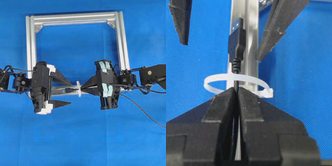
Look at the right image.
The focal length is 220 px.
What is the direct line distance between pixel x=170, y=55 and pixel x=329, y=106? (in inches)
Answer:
Approx. 7 inches
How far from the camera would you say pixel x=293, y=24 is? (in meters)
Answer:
Approx. 0.26 meters
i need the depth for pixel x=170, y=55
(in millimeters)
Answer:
Approx. 240 millimeters
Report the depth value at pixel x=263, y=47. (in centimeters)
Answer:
Approx. 14 centimeters
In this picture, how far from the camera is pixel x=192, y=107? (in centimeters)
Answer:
Approx. 22 centimeters
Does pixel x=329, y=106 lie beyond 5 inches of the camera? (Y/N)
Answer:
Y
